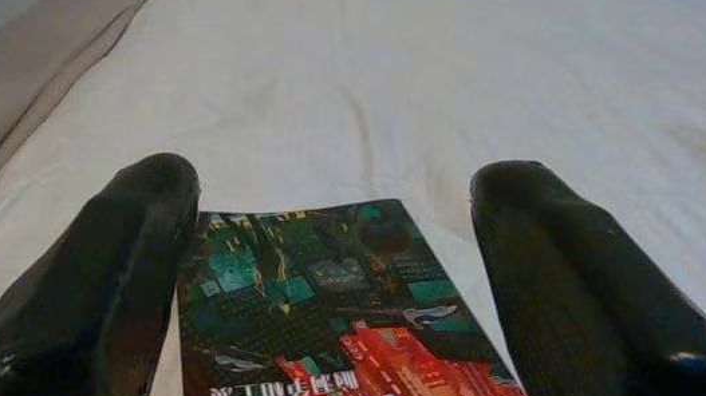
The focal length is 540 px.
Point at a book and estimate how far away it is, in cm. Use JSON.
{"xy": [332, 343], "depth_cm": 25.4}
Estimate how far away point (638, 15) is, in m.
0.638
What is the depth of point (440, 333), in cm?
26.1
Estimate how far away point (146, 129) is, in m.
0.442
